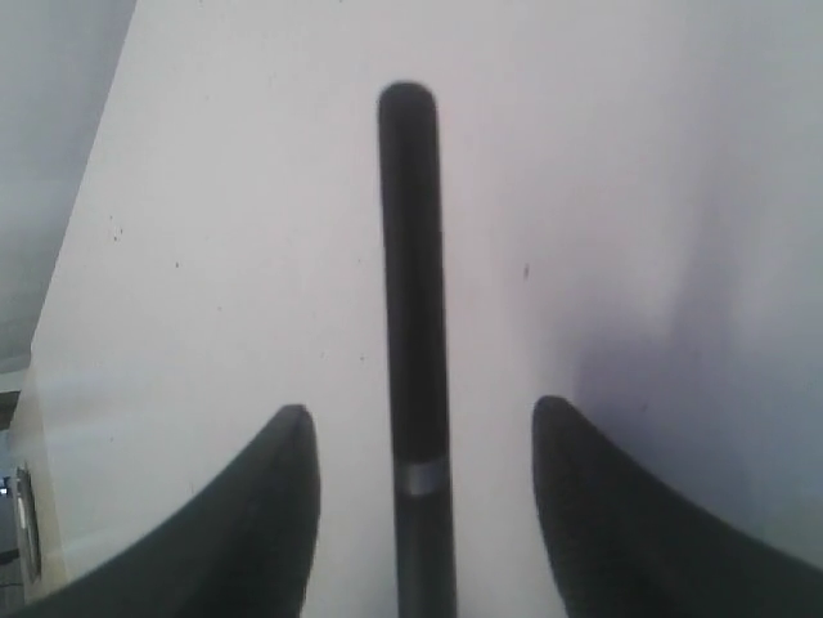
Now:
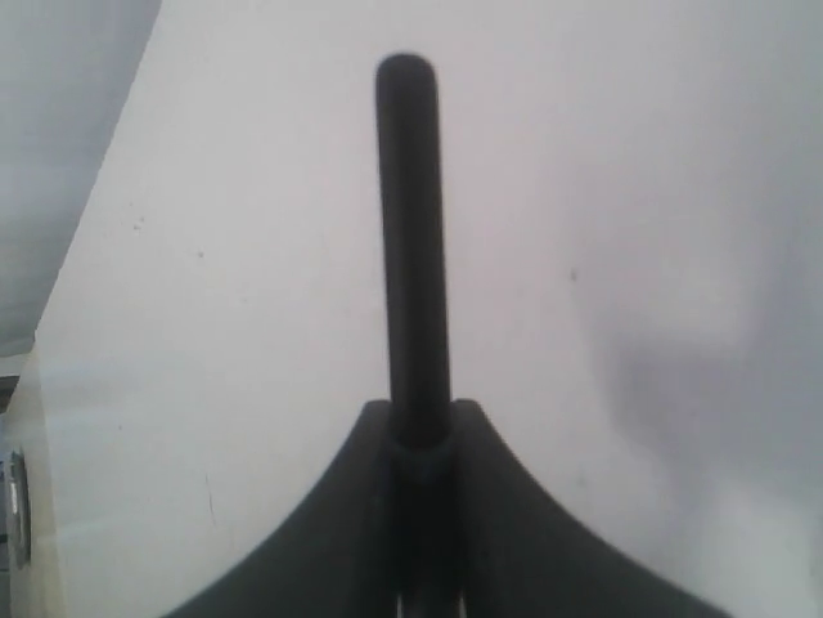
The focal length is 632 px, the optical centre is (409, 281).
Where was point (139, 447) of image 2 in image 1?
[130, 458]
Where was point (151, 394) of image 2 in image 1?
[138, 404]
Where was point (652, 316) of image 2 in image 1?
[597, 306]
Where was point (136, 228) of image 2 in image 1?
[117, 238]
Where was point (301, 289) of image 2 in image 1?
[269, 292]
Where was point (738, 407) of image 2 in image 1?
[685, 398]
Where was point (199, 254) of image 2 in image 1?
[175, 261]
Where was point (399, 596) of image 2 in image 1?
moved
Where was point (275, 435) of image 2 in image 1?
hidden
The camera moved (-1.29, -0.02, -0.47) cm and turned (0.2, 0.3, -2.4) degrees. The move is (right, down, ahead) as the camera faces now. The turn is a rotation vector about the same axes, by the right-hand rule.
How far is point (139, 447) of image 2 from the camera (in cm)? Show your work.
Match in image 1: (130, 458)
Lens distortion: small
Without the rotation = (130, 458) rotated by (-0.2, -0.3, 2.4) degrees = (119, 449)
Shift in x = 119 − 139 = -20 px
Pixels from centre = 119 − 409 = -290 px
Depth = (focal length × move right − pixels from centre × move ahead) ÷ shift = (632 × (-1.29) − (-290) × (-0.47)) ÷ (-20) = (-815.28 − 136.3) ÷ (-20) = -951.58 ÷ (-20) = 47.6 cm
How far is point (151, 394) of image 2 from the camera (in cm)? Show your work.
Match in image 1: (138, 404)
Lens distortion: small
Without the rotation = (138, 404) rotated by (-0.2, -0.3, 2.4) degrees = (129, 395)
Shift in x = 129 − 151 = -22 px
Pixels from centre = 129 − 409 = -280 px
Depth = (focal length × move right − pixels from centre × move ahead) ÷ shift = (632 × (-1.29) − (-280) × (-0.47)) ÷ (-22) = (-815.28 − 131.6) ÷ (-22) = -946.88 ÷ (-22) = 43.0 cm
